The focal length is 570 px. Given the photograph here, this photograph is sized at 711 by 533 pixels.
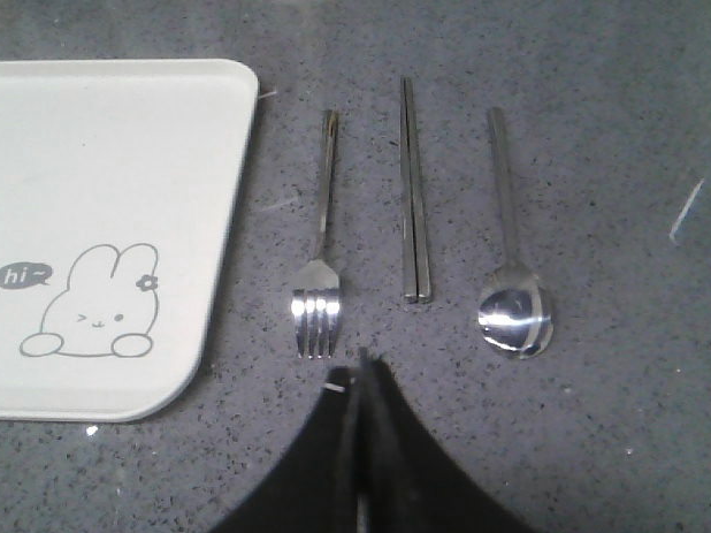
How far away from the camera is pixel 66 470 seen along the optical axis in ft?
0.839

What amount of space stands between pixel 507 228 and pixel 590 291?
54mm

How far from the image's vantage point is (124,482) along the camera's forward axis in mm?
252

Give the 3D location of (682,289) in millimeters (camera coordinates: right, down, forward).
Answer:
(167, 12, 294)

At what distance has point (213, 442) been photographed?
0.853 feet

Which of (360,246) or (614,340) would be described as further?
(360,246)

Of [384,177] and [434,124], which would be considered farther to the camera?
[434,124]

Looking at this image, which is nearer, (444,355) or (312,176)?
(444,355)

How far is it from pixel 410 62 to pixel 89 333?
0.283m

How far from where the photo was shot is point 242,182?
35.2 centimetres

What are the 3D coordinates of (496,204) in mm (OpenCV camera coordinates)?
(83, -37, 333)

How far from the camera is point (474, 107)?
15.06 inches

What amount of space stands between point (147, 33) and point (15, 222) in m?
0.200

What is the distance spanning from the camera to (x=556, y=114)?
1.230ft

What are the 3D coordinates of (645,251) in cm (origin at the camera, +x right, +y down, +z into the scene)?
(15.6, -0.8, 30.8)

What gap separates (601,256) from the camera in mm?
308

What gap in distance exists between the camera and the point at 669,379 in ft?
0.875

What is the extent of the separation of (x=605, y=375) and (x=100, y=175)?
311mm

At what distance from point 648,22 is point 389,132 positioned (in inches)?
9.00

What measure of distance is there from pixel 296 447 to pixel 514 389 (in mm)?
204

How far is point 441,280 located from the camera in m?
0.304

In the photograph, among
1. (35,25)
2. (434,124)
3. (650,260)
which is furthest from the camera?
(35,25)

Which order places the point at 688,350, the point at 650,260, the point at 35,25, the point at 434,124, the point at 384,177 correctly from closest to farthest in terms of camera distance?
the point at 688,350 → the point at 650,260 → the point at 384,177 → the point at 434,124 → the point at 35,25
